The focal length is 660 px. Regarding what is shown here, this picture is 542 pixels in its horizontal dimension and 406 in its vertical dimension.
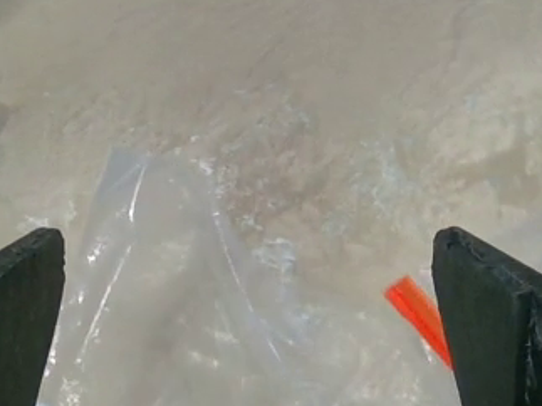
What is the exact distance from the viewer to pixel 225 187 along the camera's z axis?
1.244ft

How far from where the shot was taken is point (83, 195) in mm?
408

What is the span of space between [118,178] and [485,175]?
0.21 m

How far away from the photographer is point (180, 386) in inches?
15.17

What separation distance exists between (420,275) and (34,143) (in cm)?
25.4

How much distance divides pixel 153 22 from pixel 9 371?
315 millimetres

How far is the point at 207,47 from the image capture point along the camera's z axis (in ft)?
1.26

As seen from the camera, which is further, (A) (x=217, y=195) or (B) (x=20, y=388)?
(A) (x=217, y=195)

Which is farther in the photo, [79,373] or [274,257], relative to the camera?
[79,373]

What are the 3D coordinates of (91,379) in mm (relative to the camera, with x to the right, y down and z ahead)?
(-110, 108, 403)

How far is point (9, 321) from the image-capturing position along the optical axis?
0.378ft

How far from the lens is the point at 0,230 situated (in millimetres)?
427

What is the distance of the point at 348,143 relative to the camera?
0.36 meters

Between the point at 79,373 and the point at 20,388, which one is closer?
the point at 20,388

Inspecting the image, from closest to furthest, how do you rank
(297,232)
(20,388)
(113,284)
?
1. (20,388)
2. (297,232)
3. (113,284)

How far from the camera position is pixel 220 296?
0.38 m

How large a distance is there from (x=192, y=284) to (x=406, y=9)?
195mm

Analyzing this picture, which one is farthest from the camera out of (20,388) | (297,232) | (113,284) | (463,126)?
(113,284)

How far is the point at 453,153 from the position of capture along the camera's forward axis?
1.120 feet

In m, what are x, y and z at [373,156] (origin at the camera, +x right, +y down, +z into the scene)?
(0.055, -0.025, 0.354)

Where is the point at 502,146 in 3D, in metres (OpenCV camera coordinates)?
(0.117, -0.029, 0.334)

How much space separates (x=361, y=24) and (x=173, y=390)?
0.767 feet
